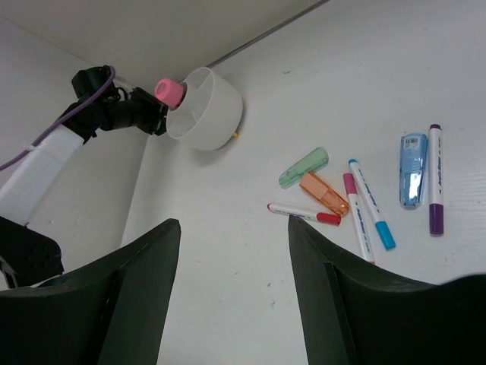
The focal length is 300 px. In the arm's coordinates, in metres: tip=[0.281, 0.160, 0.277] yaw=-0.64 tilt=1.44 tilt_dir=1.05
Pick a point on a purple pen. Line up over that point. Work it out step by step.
Purple pen: at (436, 182)
Spot straight below the gripper: (410, 289)
Gap right in the image ≈ 0.058 m
Gap up in the image ≈ 0.100 m
Image right, in the arm's axes = (cos(yaw), sin(yaw)) = (cos(-0.64), sin(-0.64)) = (0.802, -0.597)
Image up, in the arm's axes = (-sin(yaw), cos(yaw)) = (0.597, 0.802)
Move = gap right × image right + gap up × image up = 0.058 × (0.802, -0.597) + 0.100 × (0.597, 0.802) = (0.106, 0.046) m
Goal = tip + move = (0.281, 0.160) + (0.106, 0.046) = (0.387, 0.206) m
Length of the move = √(0.106² + 0.046²) = 0.116 m
Lined up before the move (within 0.02 m)? 0.116 ≥ 0.02, so no
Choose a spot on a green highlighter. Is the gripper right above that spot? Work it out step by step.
Green highlighter: at (316, 160)
Spot straight below the gripper: (410, 289)
Gap right in the image ≈ -0.073 m
Gap up in the image ≈ 0.187 m
Image right, in the arm's axes = (cos(yaw), sin(yaw)) = (cos(-0.64), sin(-0.64)) = (0.802, -0.597)
Image up, in the arm's axes = (-sin(yaw), cos(yaw)) = (0.597, 0.802)
Move = gap right × image right + gap up × image up = -0.073 × (0.802, -0.597) + 0.187 × (0.597, 0.802) = (0.053, 0.194) m
Goal = tip + move = (0.281, 0.160) + (0.053, 0.194) = (0.334, 0.354) m
Length of the move = √(0.053² + 0.194²) = 0.201 m
Lined up (within 0.02 m)? 0.201 ≥ 0.02, so no
